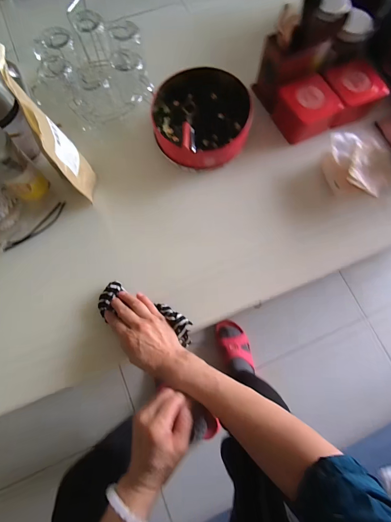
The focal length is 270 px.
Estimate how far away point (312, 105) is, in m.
0.505
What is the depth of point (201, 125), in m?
0.496
